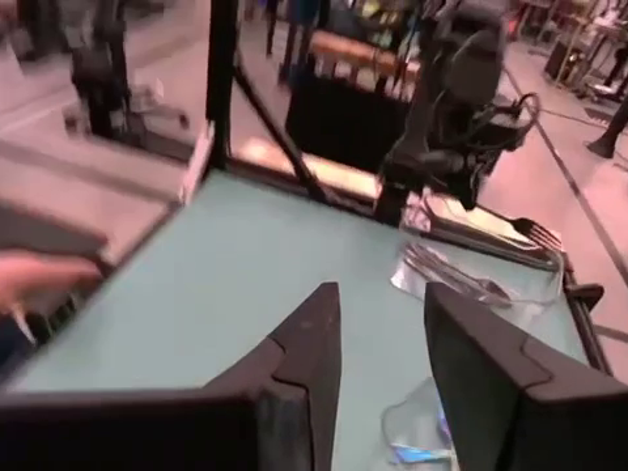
Which one is less deep in the scene, point column 357, row 24 or point column 454, row 232?
A: point column 357, row 24
B: point column 454, row 232

B

Point column 391, row 173 — depth?
A: 0.48 metres
B: 0.29 metres
C: 0.78 metres

C

Can you tell if point column 270, row 366 is closer to the camera than point column 612, row 261?
A: Yes
B: No

A

What's the distance from my viewpoint to point column 380, row 119?
A: 1.97 metres
B: 1.34 metres

A

What depth does the camera see point column 624, row 315 at?
A: 2.15 metres
B: 0.63 metres
C: 1.16 metres
D: 0.34 metres

A

